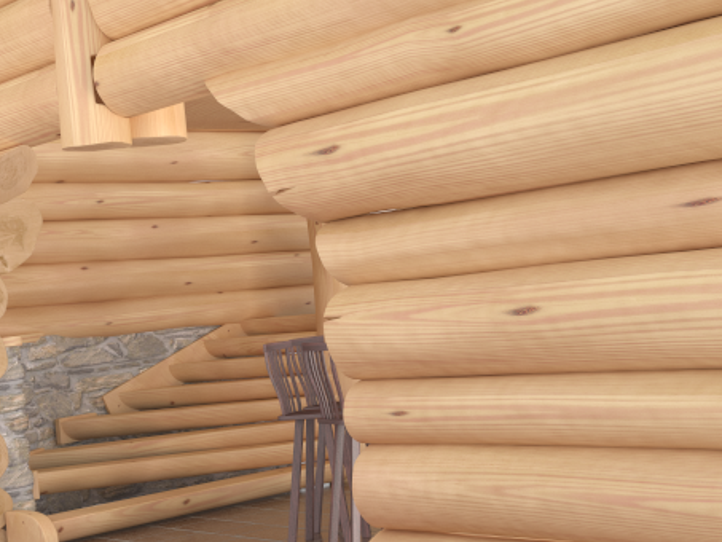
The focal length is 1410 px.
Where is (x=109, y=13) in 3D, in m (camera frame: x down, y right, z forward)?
(-1.47, -1.43, 8.26)

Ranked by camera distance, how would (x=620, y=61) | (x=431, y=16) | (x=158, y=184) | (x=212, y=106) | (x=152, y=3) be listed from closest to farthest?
1. (x=620, y=61)
2. (x=431, y=16)
3. (x=152, y=3)
4. (x=212, y=106)
5. (x=158, y=184)

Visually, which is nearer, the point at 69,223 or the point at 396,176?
the point at 396,176

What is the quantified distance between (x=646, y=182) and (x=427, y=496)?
177 centimetres

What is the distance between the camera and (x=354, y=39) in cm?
661

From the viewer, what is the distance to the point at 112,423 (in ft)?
39.2

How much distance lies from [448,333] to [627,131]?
1304 mm

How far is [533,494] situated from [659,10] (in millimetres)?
1984

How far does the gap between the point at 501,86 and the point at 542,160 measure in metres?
0.39

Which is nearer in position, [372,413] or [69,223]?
[372,413]

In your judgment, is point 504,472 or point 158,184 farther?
point 158,184

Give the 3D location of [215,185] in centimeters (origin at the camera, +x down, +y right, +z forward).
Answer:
(-78, -131, 1307)

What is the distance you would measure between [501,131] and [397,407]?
144cm

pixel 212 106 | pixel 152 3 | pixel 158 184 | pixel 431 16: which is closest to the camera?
pixel 431 16

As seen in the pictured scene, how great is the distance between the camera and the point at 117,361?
1242 cm

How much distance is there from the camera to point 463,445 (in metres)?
6.19

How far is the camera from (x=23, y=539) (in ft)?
33.3

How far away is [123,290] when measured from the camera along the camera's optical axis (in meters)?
12.4

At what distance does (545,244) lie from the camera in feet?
18.9

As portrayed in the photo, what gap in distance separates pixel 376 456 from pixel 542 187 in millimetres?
1571

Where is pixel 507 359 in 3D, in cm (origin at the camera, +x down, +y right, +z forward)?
(37, 61, 585)

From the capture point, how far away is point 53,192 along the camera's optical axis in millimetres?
12060

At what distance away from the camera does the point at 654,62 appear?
5084 mm
